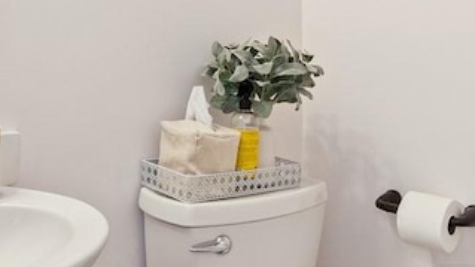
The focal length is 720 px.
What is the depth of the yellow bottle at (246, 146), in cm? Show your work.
Edge pixels: (248, 114), (248, 172)
True span ≈ 12.3 cm
Span in the image = 172 − 114 = 58 px
Depth = focal length × true span ÷ span in the image = 720 × 12.3 ÷ 58 = 152.7 cm
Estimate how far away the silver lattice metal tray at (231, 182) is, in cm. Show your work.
Edge pixels: (139, 181), (301, 180)
True span ≈ 33.1 cm
Span in the image = √((301 − 139)² + (181 − 180)²) = 162 px
Depth = focal length × true span ÷ span in the image = 720 × 33.1 ÷ 162 = 147.1 cm
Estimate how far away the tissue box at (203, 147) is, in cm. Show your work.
Edge pixels: (158, 146), (238, 146)
True span ≈ 16.1 cm
Span in the image = 238 − 158 = 80 px
Depth = focal length × true span ÷ span in the image = 720 × 16.1 ÷ 80 = 144.9 cm
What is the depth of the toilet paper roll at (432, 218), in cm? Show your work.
Edge pixels: (395, 216), (458, 230)
True span ≈ 13.5 cm
Span in the image = √((458 − 395)² + (230 − 216)²) = 65 px
Depth = focal length × true span ÷ span in the image = 720 × 13.5 ÷ 65 = 149.5 cm
